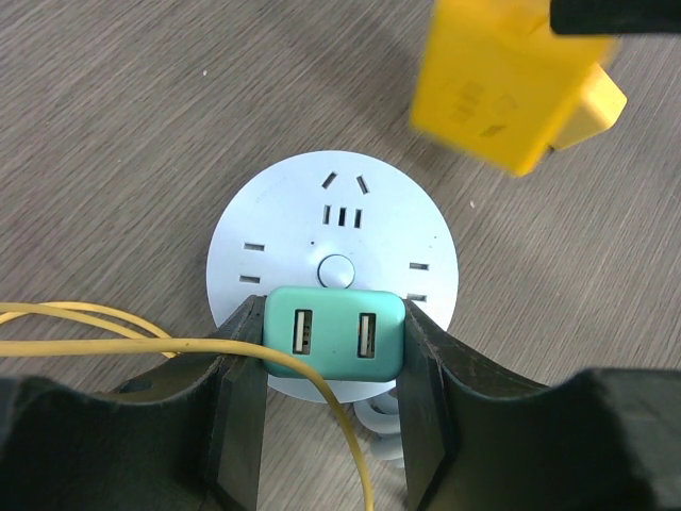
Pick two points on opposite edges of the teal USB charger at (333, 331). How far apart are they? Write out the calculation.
Real size ≈ 2.5 cm
Edge pixels: (331, 379), (336, 289)
Size in pixels = √((336 - 331)² + (379 - 289)²) = 90 px
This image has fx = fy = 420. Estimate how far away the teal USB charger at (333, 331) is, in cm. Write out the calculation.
Depth = focal length × real size / size in pixels = 420 × 2.5 / 90 = 11.7 cm
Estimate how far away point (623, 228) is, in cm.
26.2
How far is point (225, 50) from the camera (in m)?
0.20
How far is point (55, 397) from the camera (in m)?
0.04
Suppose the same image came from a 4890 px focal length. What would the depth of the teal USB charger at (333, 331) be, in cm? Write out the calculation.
Depth = focal length × real size / size in pixels = 4890 × 2.5 / 90 = 135.8 cm
